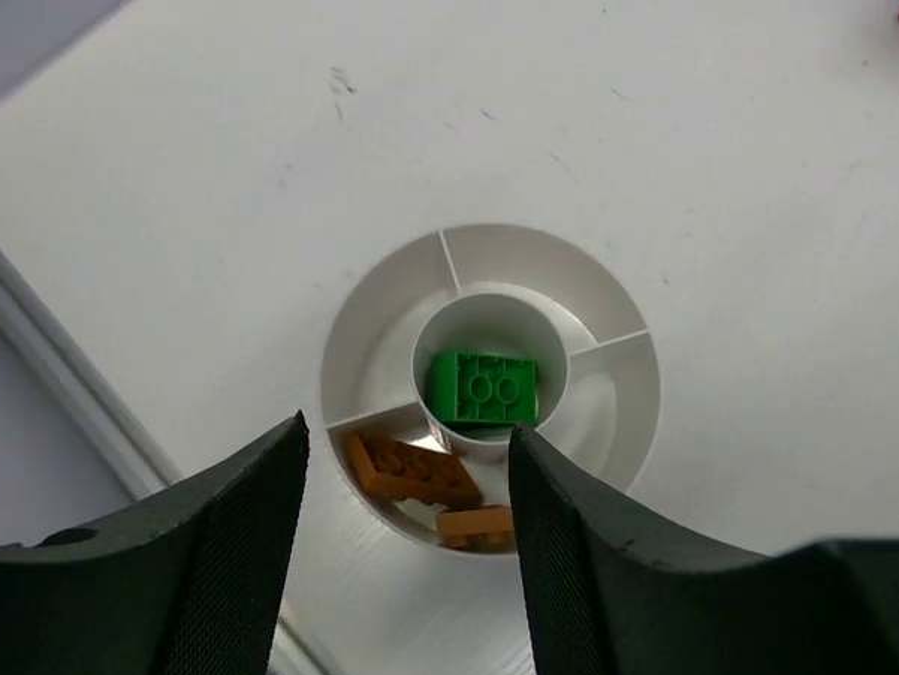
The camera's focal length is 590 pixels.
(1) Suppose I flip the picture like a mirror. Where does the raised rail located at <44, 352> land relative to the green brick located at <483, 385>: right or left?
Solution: right
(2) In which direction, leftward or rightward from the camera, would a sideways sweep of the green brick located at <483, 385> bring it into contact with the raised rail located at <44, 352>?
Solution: leftward
